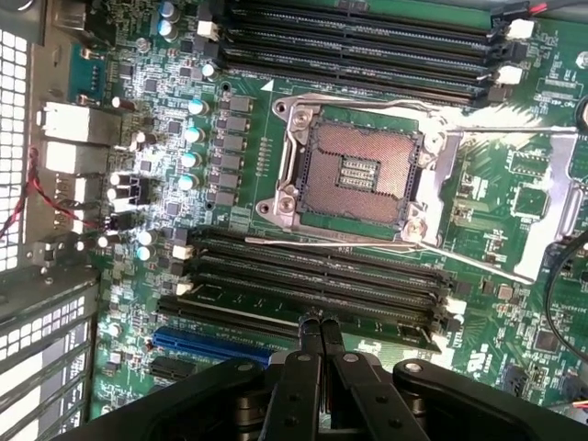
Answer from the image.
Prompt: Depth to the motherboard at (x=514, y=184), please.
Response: Close to 18.8cm.

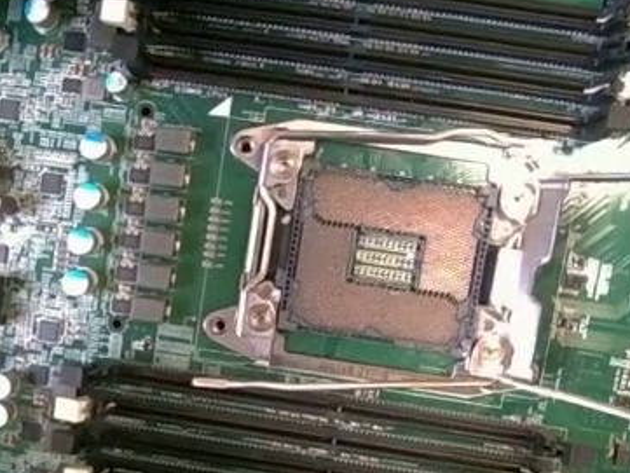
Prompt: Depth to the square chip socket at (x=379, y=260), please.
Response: Close to 21.2cm.

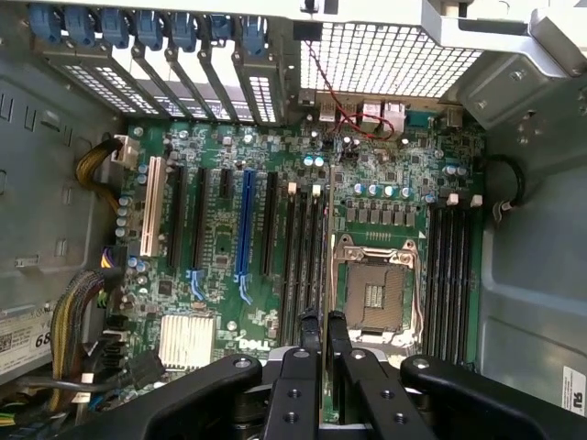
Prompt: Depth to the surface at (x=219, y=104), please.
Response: Close to 28.6cm.

